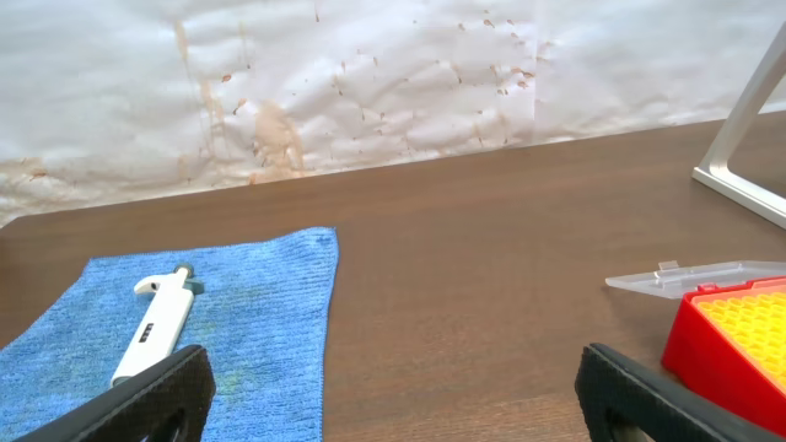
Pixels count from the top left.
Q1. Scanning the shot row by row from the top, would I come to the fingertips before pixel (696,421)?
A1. Yes.

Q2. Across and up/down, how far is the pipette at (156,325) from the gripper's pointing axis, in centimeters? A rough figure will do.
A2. Left 21 centimeters / down 15 centimeters.

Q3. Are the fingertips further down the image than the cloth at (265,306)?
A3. Yes.

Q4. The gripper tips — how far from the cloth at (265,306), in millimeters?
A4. 295 millimeters.

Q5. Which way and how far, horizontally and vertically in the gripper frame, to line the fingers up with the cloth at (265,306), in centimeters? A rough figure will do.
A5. Left 12 centimeters / down 16 centimeters.

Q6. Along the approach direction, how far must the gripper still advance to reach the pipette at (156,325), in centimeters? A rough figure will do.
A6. 18 centimeters.

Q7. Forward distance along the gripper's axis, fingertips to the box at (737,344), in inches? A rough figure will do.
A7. 4 inches.

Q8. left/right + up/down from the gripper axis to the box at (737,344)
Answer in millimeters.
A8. Right 182 millimeters / down 78 millimeters.

